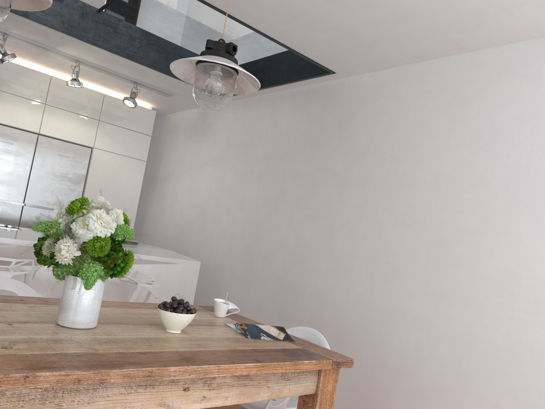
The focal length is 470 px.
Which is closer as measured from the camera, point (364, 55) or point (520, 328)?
point (520, 328)

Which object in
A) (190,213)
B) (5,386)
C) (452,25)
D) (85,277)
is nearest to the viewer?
(5,386)

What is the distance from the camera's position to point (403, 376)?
2889 millimetres

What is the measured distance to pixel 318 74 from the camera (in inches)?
149

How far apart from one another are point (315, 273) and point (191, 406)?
2.25m

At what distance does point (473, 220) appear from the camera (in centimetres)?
274

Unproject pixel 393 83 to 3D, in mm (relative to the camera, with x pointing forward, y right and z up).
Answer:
(3366, 860, 864)

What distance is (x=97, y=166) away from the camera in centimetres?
523

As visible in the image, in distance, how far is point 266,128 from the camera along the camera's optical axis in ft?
14.4

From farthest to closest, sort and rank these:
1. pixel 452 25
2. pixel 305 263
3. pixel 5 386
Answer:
pixel 305 263, pixel 452 25, pixel 5 386

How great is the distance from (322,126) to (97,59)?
7.19ft

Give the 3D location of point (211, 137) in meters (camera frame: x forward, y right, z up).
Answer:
(5.09, -0.66, 0.73)

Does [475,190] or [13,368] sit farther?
[475,190]

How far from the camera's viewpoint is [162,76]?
449 centimetres

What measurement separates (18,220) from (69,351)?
157 inches

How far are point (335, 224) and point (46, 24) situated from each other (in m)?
2.74

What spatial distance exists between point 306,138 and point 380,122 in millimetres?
745

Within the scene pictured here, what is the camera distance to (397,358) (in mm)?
2941

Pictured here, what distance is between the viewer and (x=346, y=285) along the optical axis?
3.35m

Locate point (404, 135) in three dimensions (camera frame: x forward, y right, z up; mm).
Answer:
(3211, 896, 469)

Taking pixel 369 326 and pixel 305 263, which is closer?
pixel 369 326

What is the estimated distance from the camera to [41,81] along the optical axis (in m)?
4.82

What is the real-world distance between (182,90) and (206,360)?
3.85 m
